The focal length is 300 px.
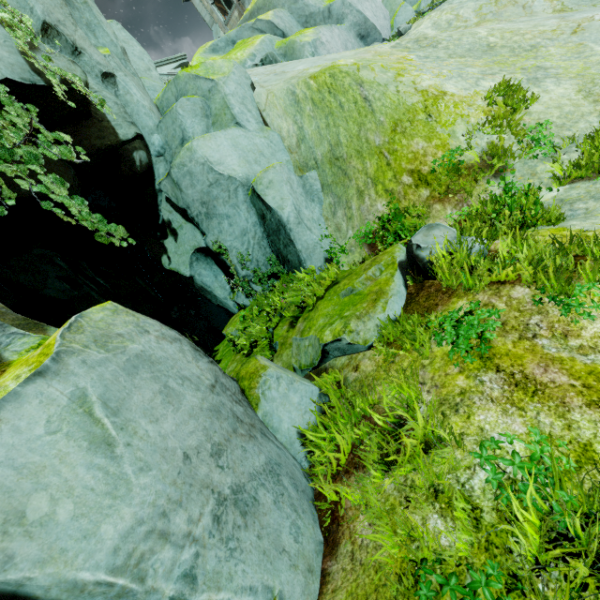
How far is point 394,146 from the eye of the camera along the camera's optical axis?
22.6ft

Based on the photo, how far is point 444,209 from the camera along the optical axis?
245 inches

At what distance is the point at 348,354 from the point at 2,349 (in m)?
3.50

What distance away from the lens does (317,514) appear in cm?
253

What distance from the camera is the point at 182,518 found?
1.56 metres

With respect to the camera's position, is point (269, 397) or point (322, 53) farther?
point (322, 53)

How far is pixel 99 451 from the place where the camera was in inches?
58.2

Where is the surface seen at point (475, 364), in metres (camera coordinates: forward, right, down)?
(2.73, 1.60, 0.58)

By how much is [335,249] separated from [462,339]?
5.13m

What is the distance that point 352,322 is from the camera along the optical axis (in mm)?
4098

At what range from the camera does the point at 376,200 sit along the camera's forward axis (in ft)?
23.4

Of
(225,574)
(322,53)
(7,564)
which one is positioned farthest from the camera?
(322,53)

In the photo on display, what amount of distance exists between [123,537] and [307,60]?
1246 centimetres

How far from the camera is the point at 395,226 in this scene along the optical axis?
654 centimetres

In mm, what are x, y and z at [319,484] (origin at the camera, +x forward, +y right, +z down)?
(2508, 161, 1540)

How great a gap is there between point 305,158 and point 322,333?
5706mm

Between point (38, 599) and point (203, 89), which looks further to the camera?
point (203, 89)

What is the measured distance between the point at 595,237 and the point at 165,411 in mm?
4324

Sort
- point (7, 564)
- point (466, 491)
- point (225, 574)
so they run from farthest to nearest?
1. point (466, 491)
2. point (225, 574)
3. point (7, 564)

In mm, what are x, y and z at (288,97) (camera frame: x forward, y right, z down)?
(7945, -310, -5376)

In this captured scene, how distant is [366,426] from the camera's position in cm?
276

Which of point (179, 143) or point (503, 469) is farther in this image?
point (179, 143)

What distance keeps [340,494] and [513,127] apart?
7157 millimetres
